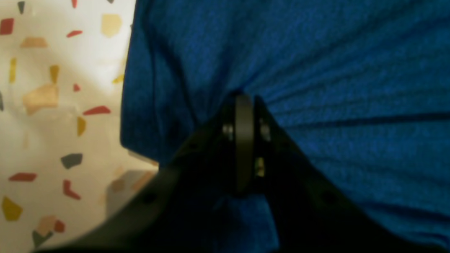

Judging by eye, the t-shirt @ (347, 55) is 109 mm from the camera.
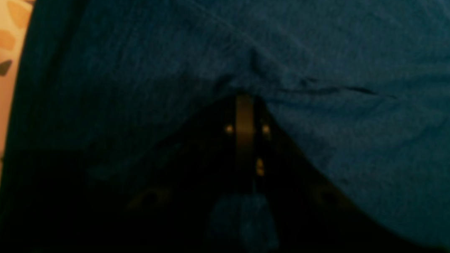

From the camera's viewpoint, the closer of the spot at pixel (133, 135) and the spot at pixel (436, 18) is the spot at pixel (133, 135).
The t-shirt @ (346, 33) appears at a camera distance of 128 mm.
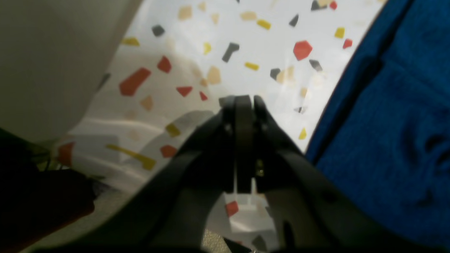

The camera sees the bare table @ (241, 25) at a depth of 153 mm.
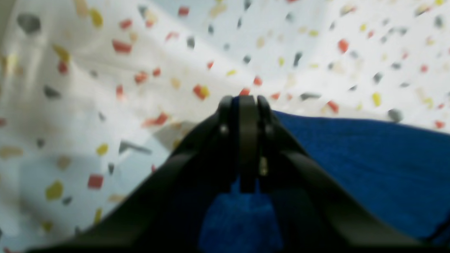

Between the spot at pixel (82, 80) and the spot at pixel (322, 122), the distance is 192 mm.
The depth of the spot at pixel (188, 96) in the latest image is 186 mm.
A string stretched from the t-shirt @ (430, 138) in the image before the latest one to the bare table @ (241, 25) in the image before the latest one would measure 154 mm.
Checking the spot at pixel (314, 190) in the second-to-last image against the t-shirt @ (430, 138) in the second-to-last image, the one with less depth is the spot at pixel (314, 190) in the second-to-last image.
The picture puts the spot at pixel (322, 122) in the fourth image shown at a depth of 190 mm.
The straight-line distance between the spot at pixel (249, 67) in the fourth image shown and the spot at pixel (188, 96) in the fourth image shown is 57 mm.
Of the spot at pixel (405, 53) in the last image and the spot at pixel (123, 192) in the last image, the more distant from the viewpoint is the spot at pixel (405, 53) in the last image.
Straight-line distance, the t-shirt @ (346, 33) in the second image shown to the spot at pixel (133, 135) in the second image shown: 131 mm.
